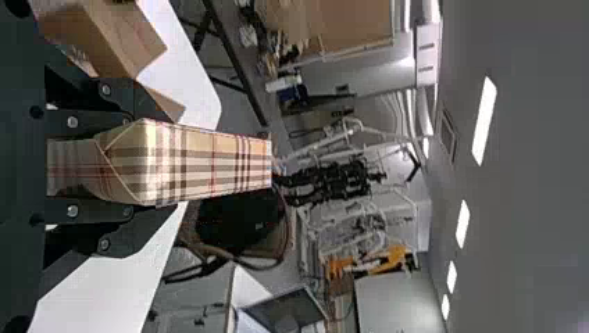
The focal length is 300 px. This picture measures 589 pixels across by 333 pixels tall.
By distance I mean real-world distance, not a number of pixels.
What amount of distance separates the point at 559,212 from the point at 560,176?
1.128 feet

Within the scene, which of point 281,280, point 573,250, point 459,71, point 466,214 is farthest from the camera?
point 466,214

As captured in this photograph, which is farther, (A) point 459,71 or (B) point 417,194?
(B) point 417,194

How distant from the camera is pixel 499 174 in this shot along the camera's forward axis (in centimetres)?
362.2

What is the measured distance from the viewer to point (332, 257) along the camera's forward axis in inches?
246.32

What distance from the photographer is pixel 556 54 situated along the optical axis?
233.8cm

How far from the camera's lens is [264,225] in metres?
1.316

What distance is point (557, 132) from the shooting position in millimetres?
2469

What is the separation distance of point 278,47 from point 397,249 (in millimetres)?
5188

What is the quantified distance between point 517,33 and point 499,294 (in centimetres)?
353.5

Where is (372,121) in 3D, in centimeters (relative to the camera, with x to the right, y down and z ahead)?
(118.2, -70.2, 484.1)

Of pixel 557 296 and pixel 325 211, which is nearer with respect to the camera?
pixel 557 296

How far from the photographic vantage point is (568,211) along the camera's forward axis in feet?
8.215

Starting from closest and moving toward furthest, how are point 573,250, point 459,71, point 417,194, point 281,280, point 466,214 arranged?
point 573,250
point 281,280
point 459,71
point 466,214
point 417,194

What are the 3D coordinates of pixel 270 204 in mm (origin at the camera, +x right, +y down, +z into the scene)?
(-131, 179, 1369)

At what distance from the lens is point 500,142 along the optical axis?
11.347ft

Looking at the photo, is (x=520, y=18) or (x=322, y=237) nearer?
(x=520, y=18)

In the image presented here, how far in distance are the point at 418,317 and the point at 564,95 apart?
834.3cm

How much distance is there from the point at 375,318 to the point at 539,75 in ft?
28.152

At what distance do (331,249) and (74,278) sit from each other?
17.066 feet

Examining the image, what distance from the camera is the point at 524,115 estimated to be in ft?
9.548

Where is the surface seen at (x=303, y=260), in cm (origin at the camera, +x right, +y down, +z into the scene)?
(6.1, 135.8, 429.9)

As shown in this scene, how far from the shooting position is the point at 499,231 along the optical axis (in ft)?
12.832
